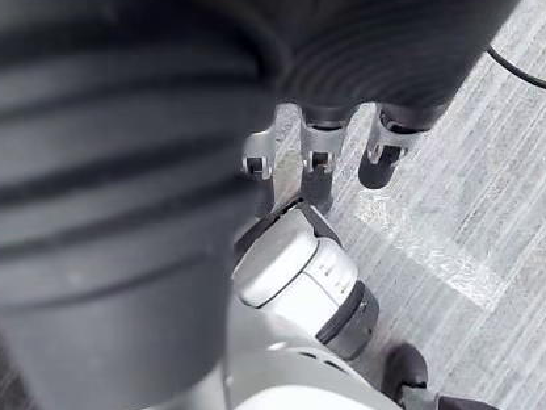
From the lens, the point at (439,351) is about 70.1 cm away.
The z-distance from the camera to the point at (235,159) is 7.0 cm.
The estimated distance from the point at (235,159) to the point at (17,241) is 3.6 cm.
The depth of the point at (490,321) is 70.3 cm.
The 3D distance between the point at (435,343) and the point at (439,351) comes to 1.7 cm.
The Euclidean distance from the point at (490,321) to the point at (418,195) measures 26.6 cm.
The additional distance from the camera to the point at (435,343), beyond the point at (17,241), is 64.6 cm.
